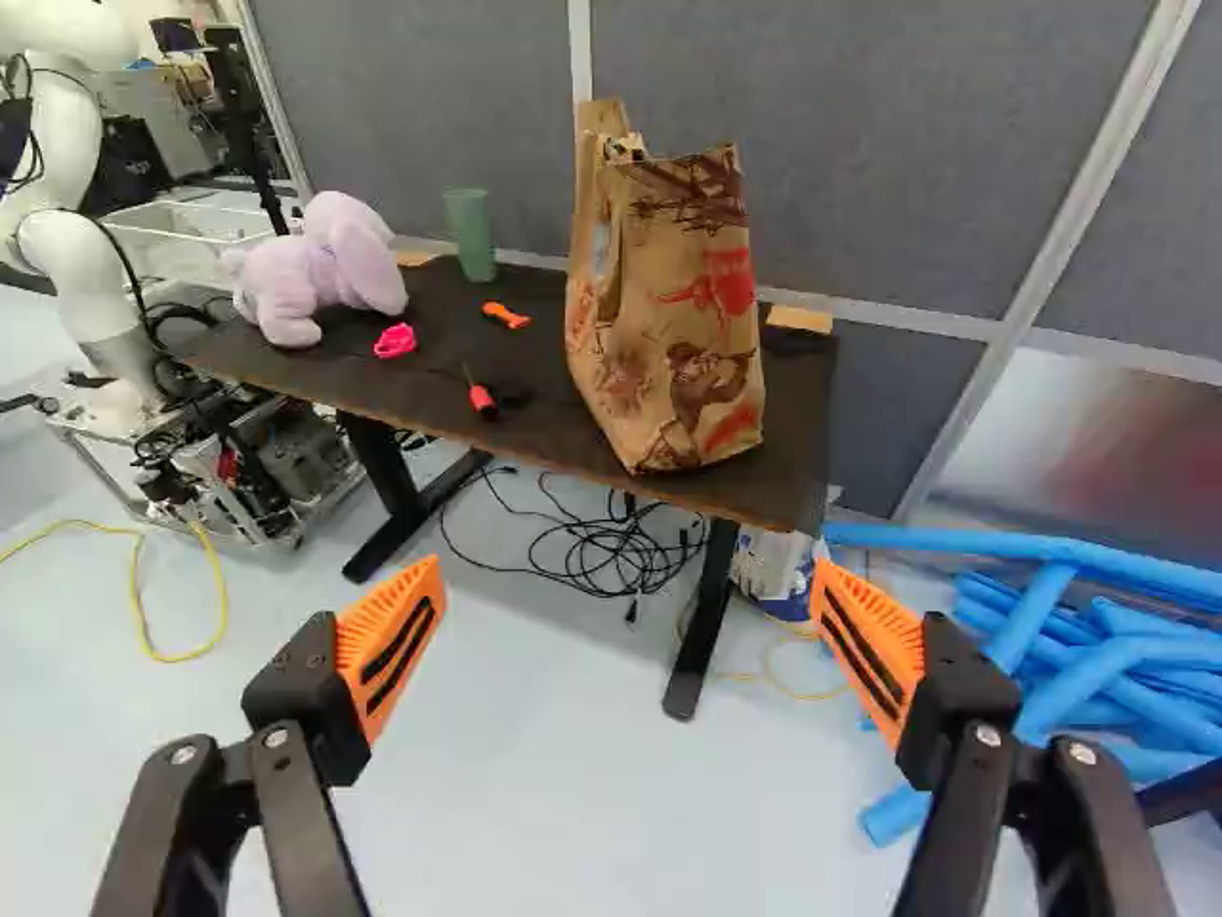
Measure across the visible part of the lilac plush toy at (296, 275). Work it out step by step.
Physical size ≈ 27.6 cm
Edges: (236, 297), (388, 243)
Size in pixels = √((388 − 236)² + (297 − 243)²) = 161 px
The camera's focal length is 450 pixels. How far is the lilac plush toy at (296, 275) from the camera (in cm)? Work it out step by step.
Distance from the camera = focal length × physical size / size in pixels = 450 × 27.6 / 161 = 77.1 cm
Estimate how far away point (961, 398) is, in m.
0.93
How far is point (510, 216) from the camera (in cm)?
107.9
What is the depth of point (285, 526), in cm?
120.9
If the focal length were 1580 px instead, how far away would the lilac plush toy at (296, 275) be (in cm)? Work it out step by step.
Distance from the camera = focal length × physical size / size in pixels = 1580 × 27.6 / 161 = 270.9 cm
